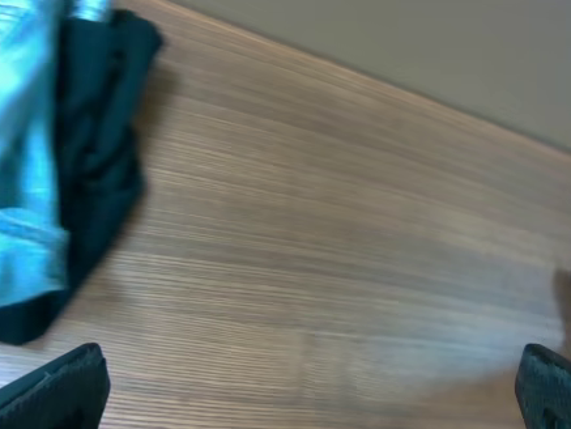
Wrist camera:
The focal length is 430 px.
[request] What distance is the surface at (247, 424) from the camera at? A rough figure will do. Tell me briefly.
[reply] I'd say 274 mm.
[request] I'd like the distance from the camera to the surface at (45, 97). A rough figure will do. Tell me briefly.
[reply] About 267 mm.
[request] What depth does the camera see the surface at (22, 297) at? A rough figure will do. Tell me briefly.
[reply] It's 218 mm away.
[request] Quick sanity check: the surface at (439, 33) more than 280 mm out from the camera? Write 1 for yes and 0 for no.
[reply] 1
